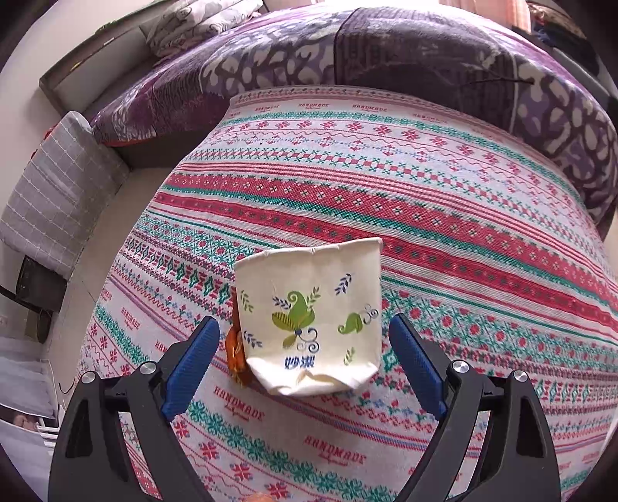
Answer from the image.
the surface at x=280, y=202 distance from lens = 19.0cm
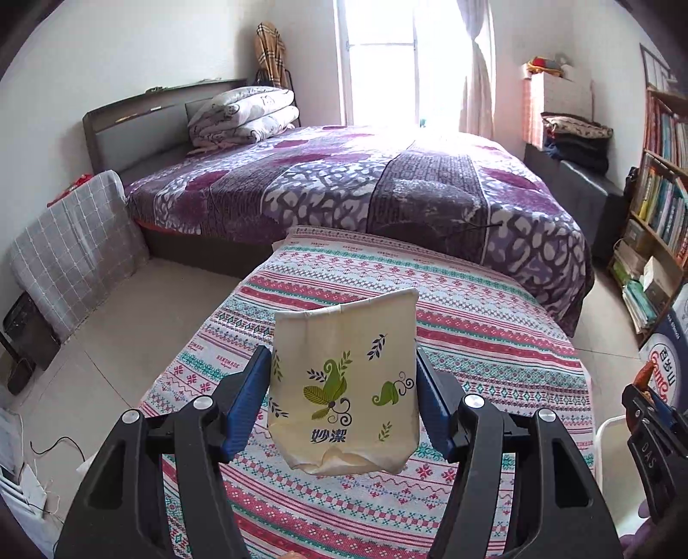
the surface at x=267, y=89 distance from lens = 145.6cm
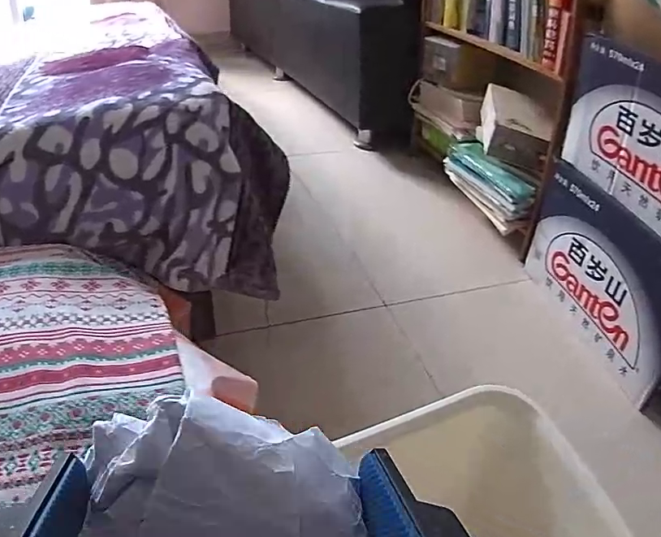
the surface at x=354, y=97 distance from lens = 122.9cm
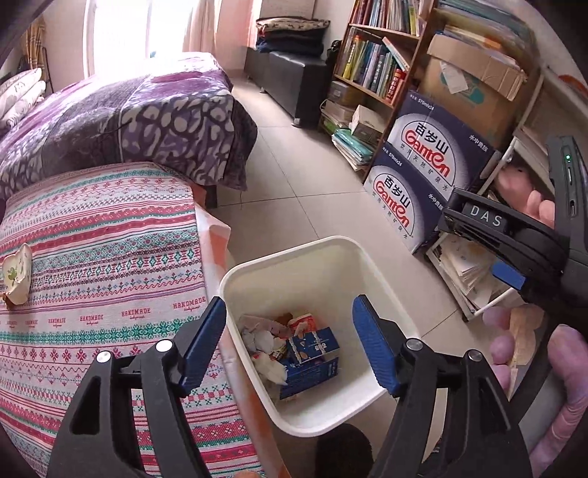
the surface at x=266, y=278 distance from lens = 31.8cm
